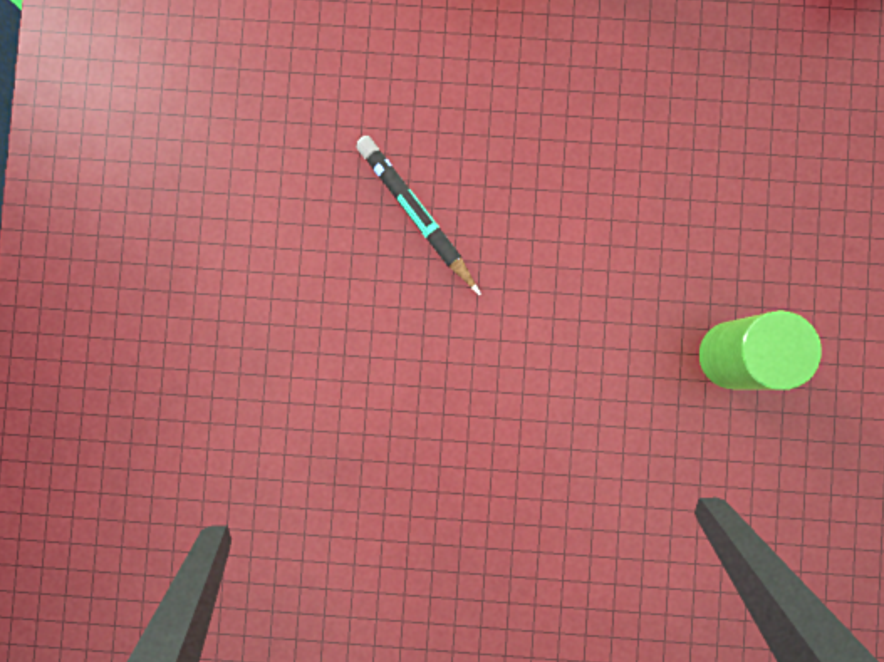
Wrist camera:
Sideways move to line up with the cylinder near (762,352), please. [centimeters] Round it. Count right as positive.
16
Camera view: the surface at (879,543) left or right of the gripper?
right
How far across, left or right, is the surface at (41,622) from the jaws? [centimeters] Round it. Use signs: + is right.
-22
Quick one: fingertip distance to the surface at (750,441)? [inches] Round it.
11
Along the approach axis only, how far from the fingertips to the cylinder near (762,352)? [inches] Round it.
6
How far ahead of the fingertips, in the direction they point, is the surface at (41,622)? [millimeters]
134
